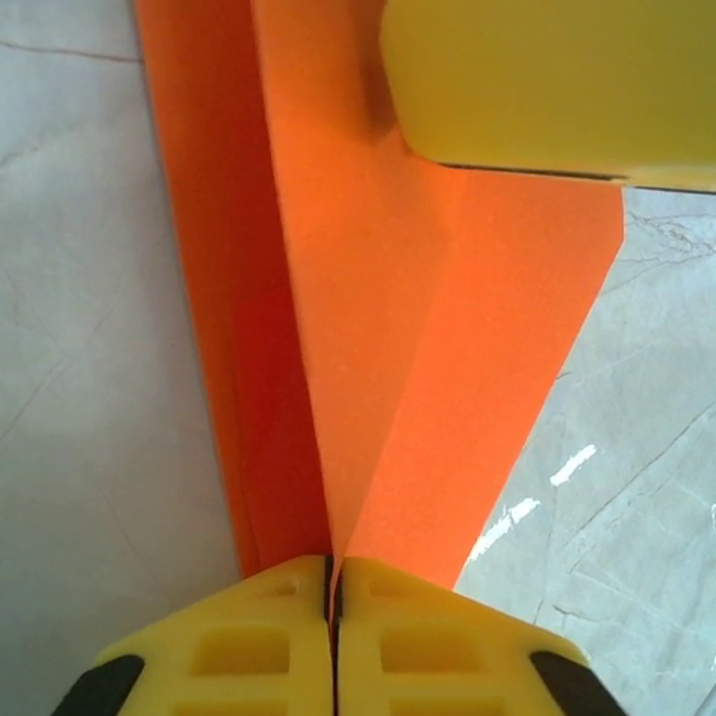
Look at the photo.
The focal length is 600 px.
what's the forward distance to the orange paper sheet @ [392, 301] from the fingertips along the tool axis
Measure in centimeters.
approximately 2.3 centimeters

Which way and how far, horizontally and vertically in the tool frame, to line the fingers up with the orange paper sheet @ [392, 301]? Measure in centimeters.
1.0 centimeters to the right; 3.9 centimeters up

